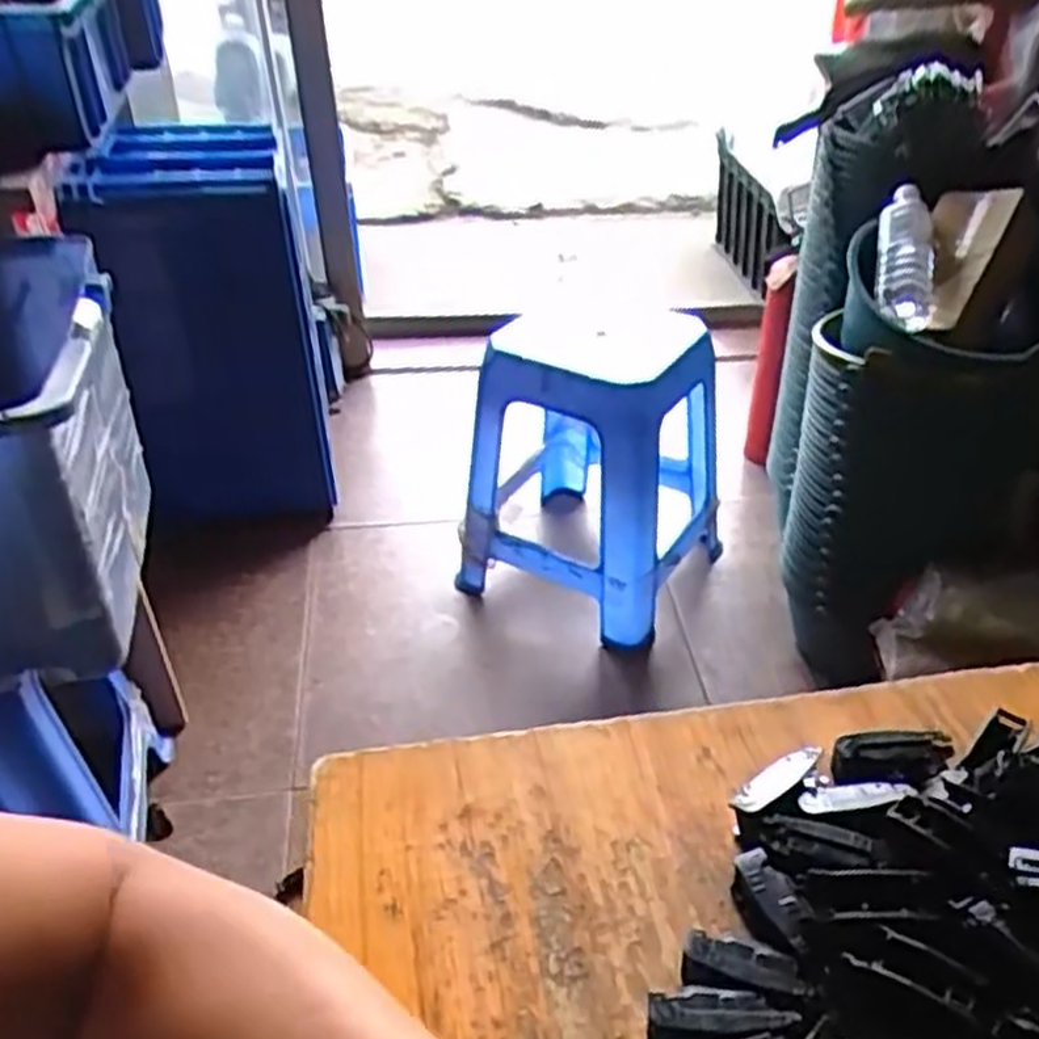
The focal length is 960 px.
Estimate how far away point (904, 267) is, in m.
1.175
